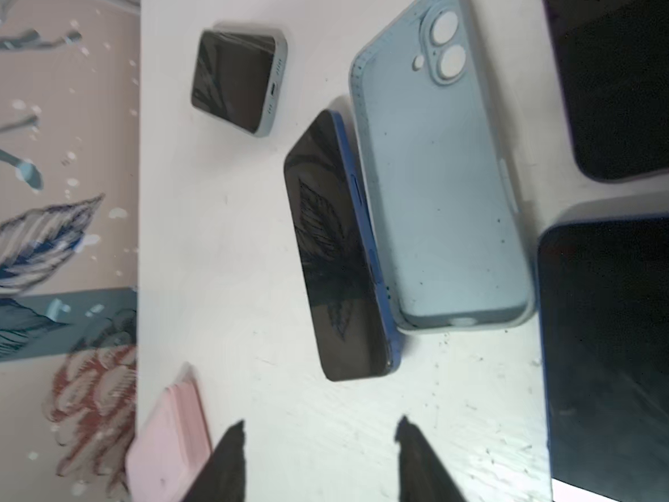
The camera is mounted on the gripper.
[request] Distance of the small dark phone located at x=343, y=279 relative to the pale blue phone case located at x=442, y=203? Measure in centimeters. Reply in plain English.
[reply] It's about 7.4cm.
[request] what length is the pale blue phone case located at x=442, y=203
Measure in centimeters. Reply in plain English.
[reply] It's about 15.6cm long.
[request] Estimate the camera's range to the small dark phone located at x=343, y=279. Measure in centimeters. Reply in plain English.
[reply] Depth: 23.1cm.
[request] How far does the pale blue phone case located at x=442, y=203 lie from the point of view of this shot? Measure in centimeters. Reply in plain English.
[reply] 18.9cm or so.
